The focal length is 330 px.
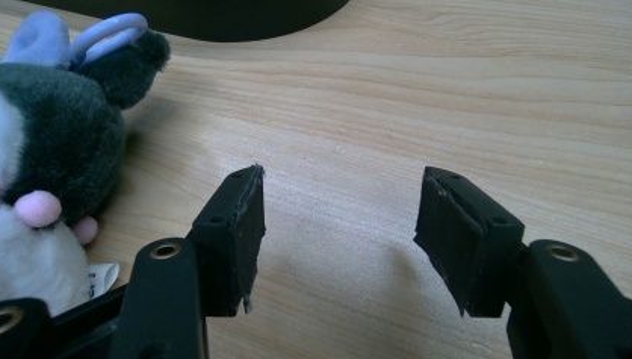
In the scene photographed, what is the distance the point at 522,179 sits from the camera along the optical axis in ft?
0.426

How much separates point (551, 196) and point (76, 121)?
168 mm

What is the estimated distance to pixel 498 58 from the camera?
0.168m

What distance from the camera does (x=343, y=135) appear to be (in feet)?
0.473

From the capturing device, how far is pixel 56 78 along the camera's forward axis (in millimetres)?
102

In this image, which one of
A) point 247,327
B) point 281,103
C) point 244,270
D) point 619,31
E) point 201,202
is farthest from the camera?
point 619,31

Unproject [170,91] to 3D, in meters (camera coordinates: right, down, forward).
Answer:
(-0.072, -0.043, 0.162)

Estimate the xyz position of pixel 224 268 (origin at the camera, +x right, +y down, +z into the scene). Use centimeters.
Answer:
(-2.0, 1.9, 7.0)

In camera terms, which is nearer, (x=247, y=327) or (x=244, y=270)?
(x=244, y=270)

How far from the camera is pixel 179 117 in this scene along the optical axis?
15.3cm

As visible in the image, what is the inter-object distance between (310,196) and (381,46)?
99mm

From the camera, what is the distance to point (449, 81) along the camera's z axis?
16.1cm

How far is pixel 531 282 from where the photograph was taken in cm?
6.3

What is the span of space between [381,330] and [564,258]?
0.057 metres

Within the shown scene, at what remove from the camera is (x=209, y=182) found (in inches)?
5.25

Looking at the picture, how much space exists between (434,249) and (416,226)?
2.8cm

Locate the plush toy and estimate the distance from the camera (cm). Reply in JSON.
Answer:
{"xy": [47, 164], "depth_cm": 9.4}

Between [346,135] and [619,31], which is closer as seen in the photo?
[346,135]
